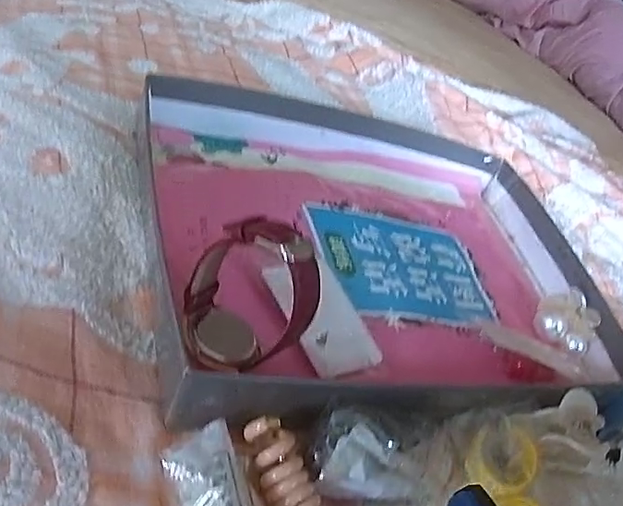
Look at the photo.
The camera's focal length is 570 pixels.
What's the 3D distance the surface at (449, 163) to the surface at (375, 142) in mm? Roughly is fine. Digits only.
73
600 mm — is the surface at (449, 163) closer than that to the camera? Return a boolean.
true
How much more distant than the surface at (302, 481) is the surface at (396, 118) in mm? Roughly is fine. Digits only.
332
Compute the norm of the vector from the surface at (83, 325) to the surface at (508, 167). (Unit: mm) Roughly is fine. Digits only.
370
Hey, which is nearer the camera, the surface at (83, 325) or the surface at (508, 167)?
surface at (83, 325)
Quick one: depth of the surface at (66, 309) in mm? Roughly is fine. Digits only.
231
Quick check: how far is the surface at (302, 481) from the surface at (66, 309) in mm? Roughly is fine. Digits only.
125
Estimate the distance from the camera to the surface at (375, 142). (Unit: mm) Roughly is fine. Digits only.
425
